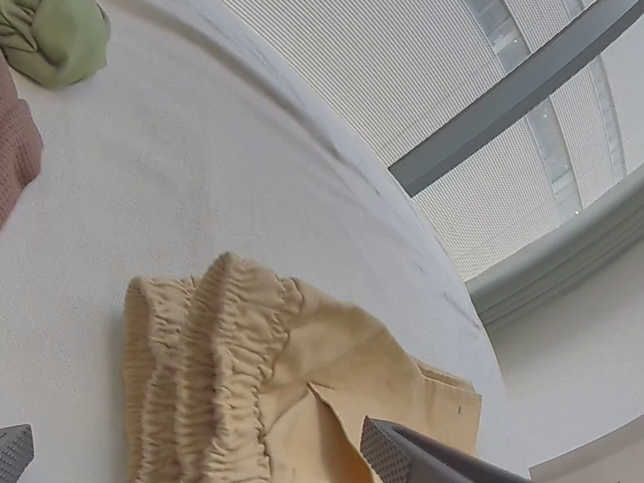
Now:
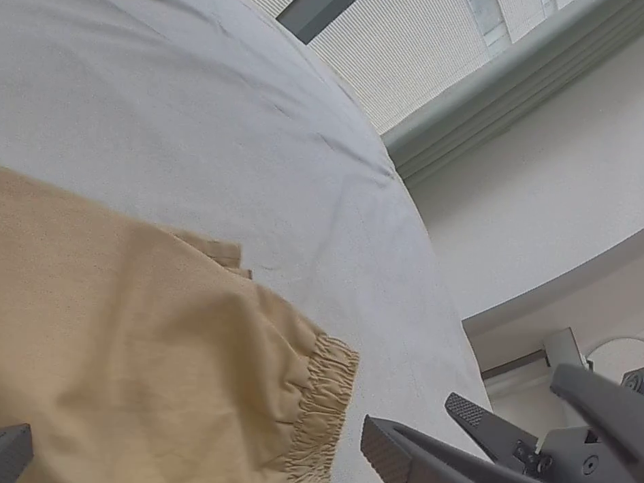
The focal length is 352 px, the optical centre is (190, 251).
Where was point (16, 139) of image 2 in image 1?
[339, 286]
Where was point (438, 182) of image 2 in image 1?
[508, 334]
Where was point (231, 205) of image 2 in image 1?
[421, 349]
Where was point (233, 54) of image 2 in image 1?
[386, 217]
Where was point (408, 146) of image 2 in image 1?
[481, 300]
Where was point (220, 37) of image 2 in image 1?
[376, 201]
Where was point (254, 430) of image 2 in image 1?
out of view
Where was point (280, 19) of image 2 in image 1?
[388, 173]
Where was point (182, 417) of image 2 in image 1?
out of view
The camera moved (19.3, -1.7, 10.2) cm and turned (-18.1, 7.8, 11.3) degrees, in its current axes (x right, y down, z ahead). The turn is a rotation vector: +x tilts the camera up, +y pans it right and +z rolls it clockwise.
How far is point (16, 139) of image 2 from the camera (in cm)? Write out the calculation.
Match in image 1: (339, 286)
Lens distortion: too large to triangulate
Depth by eye ≈ 20.0 cm
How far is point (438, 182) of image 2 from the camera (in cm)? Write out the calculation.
Match in image 1: (508, 334)
Lens distortion: too large to triangulate
Depth by eye ≈ 157.1 cm
